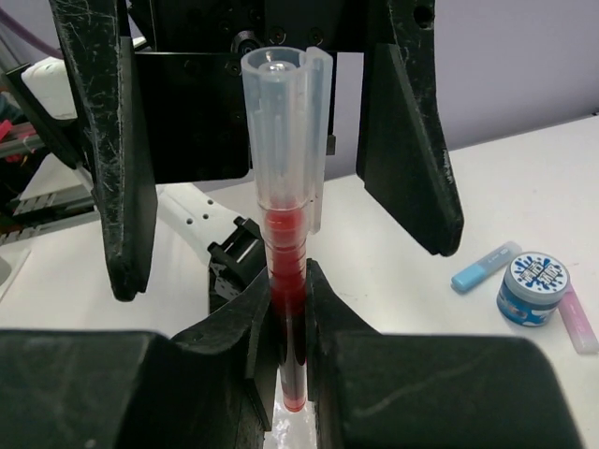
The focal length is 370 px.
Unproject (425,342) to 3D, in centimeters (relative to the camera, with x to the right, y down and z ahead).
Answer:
(1.1, 1.1, 3.4)

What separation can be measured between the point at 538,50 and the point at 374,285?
0.544 metres

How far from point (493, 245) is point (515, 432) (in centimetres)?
57.7

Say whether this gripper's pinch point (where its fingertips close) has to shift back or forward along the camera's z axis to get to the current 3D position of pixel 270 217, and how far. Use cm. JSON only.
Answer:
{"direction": "back", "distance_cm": 6.4}

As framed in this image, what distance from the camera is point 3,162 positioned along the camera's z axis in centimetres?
106.2

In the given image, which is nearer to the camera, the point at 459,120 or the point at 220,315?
the point at 220,315

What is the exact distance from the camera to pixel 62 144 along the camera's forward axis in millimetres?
414

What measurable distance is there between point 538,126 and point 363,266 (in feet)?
1.809

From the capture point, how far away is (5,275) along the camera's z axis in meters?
0.671

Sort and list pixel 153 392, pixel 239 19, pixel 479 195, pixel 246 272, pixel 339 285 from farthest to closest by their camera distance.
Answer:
pixel 479 195, pixel 339 285, pixel 246 272, pixel 239 19, pixel 153 392

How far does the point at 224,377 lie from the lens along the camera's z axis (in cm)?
4.9

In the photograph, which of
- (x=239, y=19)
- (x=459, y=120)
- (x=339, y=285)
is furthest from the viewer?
(x=459, y=120)

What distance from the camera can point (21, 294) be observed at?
64.0cm

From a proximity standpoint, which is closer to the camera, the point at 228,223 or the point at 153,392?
the point at 153,392

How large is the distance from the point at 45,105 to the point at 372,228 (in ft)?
1.528

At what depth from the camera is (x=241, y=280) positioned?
0.417 metres

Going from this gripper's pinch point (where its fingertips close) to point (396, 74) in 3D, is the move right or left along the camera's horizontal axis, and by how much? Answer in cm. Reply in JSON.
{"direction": "right", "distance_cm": 3.4}

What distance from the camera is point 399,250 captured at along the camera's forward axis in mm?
568

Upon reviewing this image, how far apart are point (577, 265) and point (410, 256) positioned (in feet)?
0.730

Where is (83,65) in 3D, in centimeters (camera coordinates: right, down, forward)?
(-5.8, -4.1, 9.5)

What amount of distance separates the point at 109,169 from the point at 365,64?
0.100 m

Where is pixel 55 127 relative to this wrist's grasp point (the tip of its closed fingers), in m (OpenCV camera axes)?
(-0.274, -0.124, 0.254)

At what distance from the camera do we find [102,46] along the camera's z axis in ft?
0.319

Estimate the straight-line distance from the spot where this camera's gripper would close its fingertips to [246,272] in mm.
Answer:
281

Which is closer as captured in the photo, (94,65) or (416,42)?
(94,65)

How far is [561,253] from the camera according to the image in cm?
51.5

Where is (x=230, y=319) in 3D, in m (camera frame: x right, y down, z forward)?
(-0.018, 0.023, 0.087)
